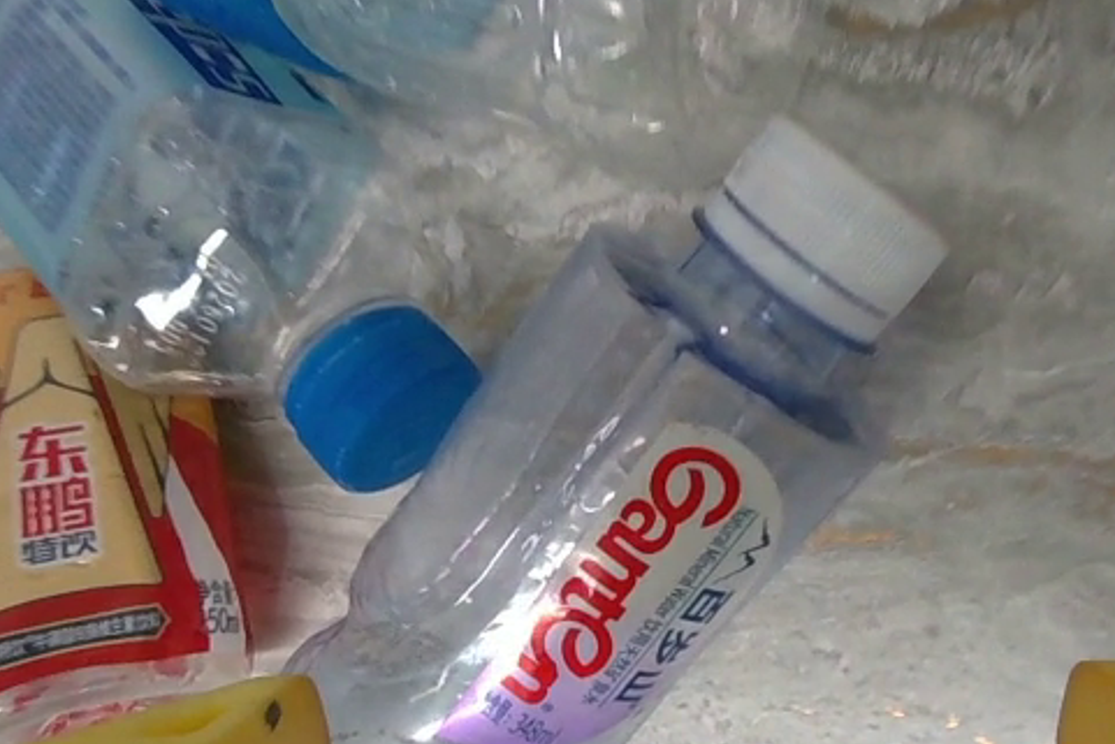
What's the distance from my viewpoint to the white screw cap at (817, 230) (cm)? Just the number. 11.6
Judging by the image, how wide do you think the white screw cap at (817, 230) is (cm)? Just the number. 1.8
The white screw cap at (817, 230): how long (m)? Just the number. 0.030
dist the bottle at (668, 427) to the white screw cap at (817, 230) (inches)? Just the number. 1.2
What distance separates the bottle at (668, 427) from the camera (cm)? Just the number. 11.4
